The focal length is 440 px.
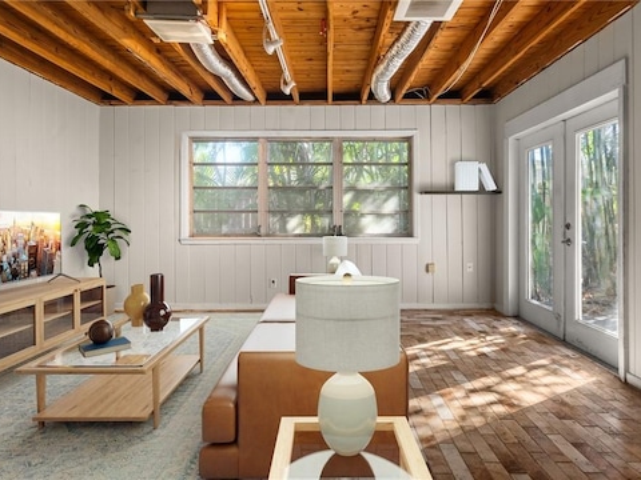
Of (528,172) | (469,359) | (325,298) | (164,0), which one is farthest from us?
(528,172)

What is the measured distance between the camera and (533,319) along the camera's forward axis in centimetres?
507

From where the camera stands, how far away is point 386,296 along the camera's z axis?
119cm

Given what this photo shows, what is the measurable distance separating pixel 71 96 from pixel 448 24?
447 centimetres

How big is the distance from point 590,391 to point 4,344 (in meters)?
4.32

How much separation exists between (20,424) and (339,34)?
12.9 feet

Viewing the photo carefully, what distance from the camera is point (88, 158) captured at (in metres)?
5.76

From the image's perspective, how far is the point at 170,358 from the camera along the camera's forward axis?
3.56 metres

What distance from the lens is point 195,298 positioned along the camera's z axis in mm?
6025

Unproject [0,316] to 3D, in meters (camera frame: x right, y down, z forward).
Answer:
(-2.40, 0.58, 3.30)

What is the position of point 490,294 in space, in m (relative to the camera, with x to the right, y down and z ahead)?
(2.34, 0.74, 5.97)

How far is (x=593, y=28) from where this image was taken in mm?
3630

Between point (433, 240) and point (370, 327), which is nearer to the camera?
point (370, 327)

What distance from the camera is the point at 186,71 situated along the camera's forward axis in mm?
5168

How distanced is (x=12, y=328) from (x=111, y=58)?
2782 millimetres

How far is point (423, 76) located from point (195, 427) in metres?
4.65

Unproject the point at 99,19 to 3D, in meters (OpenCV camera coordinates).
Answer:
(-1.74, -1.75, 3.46)

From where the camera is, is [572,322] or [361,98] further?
[361,98]

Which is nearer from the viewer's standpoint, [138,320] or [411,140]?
[138,320]

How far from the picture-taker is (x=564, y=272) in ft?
14.3

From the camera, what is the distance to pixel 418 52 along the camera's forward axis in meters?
4.46

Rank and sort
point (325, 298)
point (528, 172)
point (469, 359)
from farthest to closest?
1. point (528, 172)
2. point (469, 359)
3. point (325, 298)

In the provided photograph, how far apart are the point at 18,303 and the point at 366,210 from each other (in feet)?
13.5
